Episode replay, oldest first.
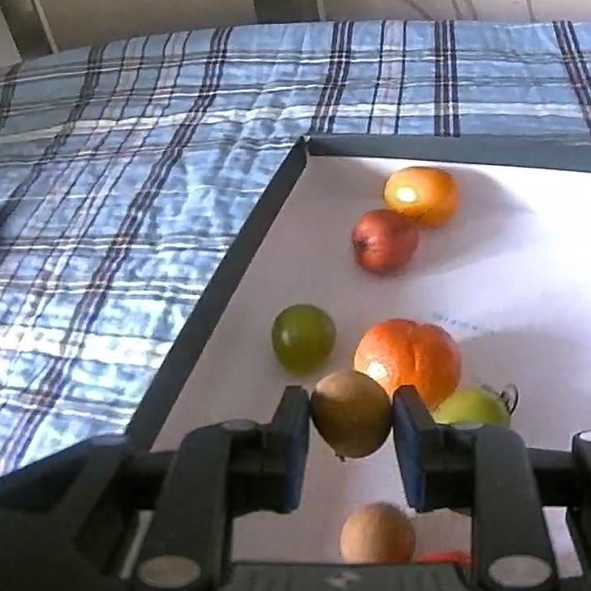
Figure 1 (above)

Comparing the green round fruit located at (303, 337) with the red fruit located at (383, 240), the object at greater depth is the red fruit.
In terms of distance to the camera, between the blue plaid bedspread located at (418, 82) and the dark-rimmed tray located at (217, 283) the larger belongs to the blue plaid bedspread.
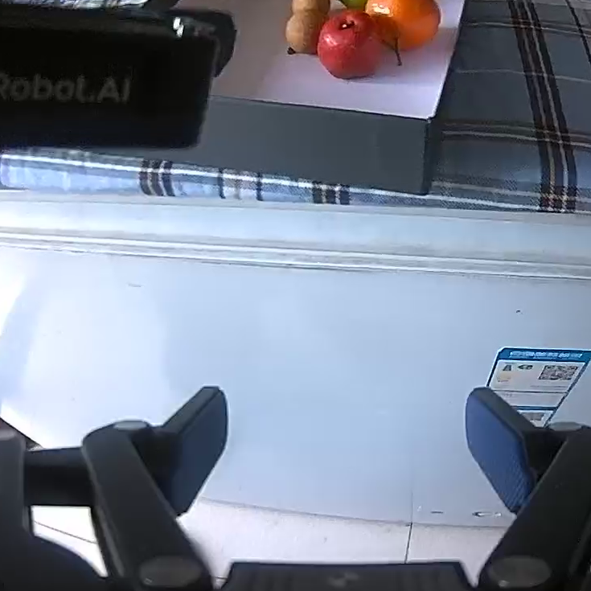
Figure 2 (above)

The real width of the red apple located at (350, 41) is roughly 35 mm.
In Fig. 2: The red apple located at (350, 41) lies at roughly 280 mm from the camera.
